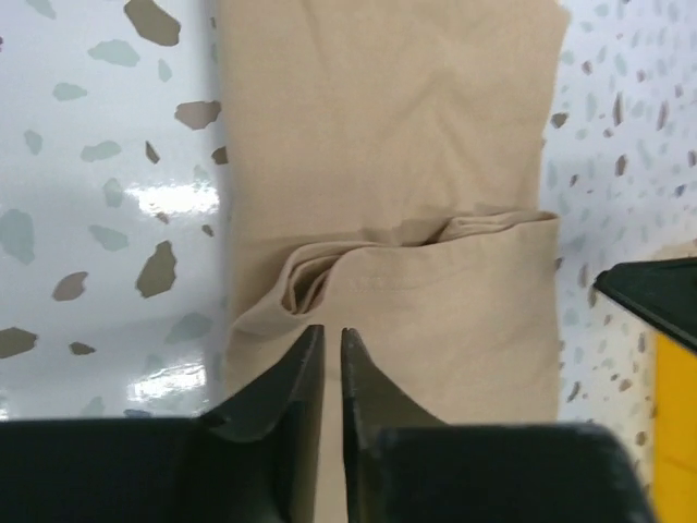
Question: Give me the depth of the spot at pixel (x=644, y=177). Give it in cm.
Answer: 37.6

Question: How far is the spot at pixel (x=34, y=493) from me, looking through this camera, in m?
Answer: 0.030

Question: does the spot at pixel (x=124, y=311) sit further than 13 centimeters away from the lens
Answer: Yes

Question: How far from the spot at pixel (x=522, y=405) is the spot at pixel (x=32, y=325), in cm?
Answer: 27.9

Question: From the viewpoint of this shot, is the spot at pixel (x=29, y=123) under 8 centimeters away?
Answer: No

